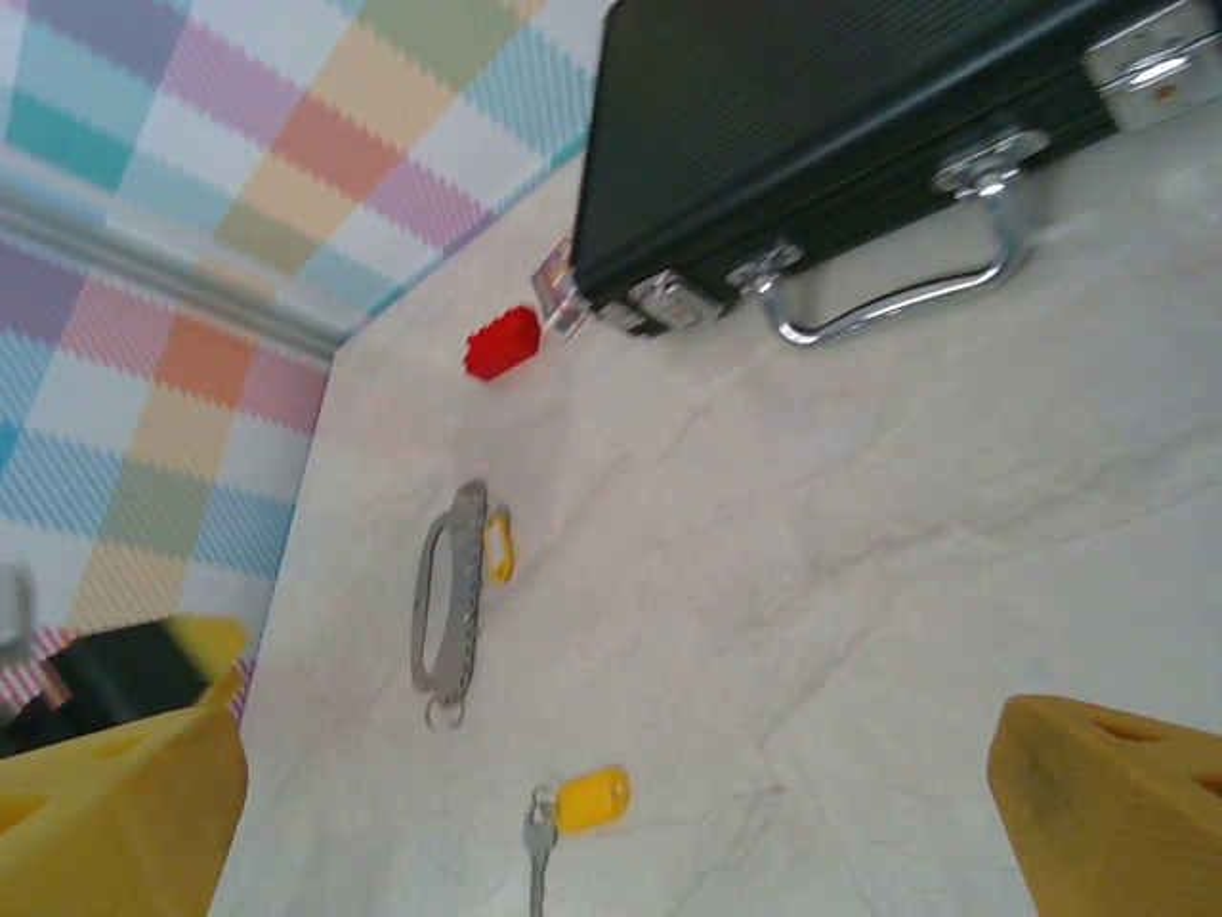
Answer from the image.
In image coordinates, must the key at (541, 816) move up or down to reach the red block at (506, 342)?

up

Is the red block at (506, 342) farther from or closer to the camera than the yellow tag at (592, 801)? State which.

farther

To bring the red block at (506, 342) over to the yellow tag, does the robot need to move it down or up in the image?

down

